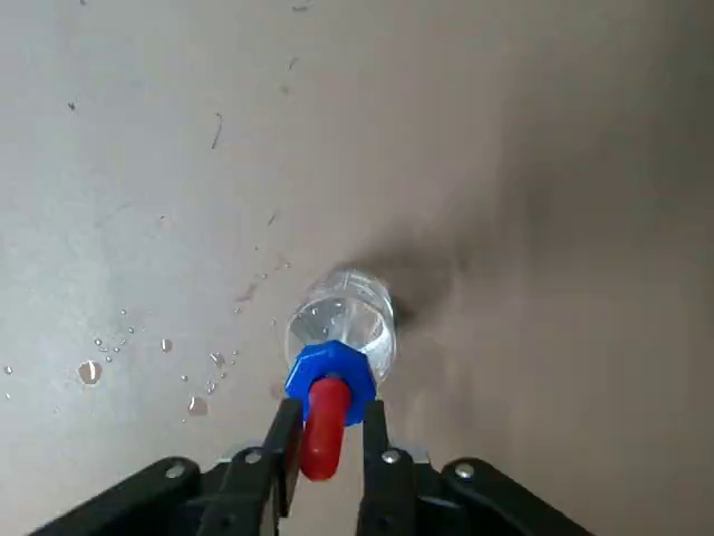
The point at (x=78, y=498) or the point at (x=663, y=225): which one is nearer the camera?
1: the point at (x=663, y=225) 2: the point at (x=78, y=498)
1

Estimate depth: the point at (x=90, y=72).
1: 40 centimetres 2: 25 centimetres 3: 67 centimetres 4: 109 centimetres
2

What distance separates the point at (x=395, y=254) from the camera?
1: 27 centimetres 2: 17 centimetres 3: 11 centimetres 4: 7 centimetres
1

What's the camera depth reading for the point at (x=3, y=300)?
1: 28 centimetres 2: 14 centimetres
1

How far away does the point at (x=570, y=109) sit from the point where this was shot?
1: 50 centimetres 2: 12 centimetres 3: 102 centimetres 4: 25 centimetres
4

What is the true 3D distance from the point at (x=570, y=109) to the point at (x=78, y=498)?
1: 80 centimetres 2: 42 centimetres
2

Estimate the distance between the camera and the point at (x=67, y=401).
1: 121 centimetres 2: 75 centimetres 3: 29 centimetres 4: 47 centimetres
3

